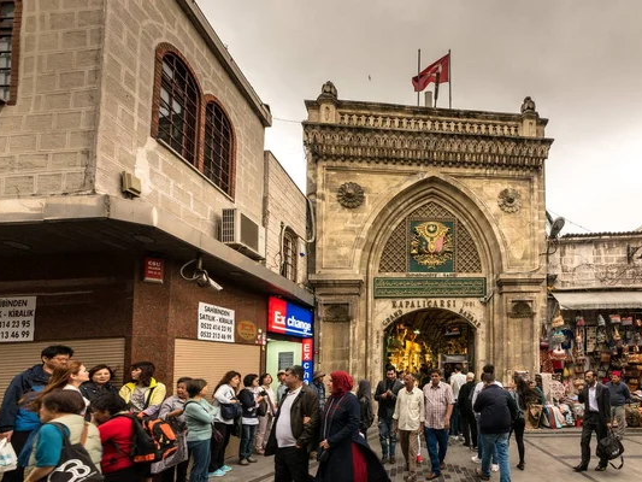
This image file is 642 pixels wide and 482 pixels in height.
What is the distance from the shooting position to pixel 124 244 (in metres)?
7.54

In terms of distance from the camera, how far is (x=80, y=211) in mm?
6203

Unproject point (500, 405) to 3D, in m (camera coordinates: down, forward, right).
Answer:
(2.29, 7.72, 2.50)

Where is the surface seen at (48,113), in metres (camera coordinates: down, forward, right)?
(-1.54, 6.85, -3.29)

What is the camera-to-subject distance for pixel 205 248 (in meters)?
8.11

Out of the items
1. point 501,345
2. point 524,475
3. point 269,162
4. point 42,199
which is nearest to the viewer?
point 42,199

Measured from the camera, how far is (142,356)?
25.7ft

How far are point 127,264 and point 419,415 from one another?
4907 millimetres

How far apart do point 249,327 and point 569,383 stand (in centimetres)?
1036

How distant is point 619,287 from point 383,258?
7.42 metres

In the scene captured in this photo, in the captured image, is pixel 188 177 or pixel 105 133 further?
pixel 188 177

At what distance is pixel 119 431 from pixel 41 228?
3139 millimetres

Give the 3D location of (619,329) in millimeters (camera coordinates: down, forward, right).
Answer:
(2681, 16666, 9049)

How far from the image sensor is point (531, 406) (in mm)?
14527

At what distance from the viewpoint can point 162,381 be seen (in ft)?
26.7

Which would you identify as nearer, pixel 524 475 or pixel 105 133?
pixel 105 133

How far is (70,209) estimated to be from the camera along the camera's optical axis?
20.4 ft

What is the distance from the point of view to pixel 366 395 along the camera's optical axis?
9.71 m

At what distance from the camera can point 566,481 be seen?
845cm

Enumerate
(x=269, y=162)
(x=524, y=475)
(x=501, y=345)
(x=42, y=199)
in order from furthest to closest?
(x=501, y=345)
(x=269, y=162)
(x=524, y=475)
(x=42, y=199)

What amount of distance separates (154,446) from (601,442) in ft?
24.0

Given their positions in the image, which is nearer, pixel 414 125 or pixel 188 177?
pixel 188 177

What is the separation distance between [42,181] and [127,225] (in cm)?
118
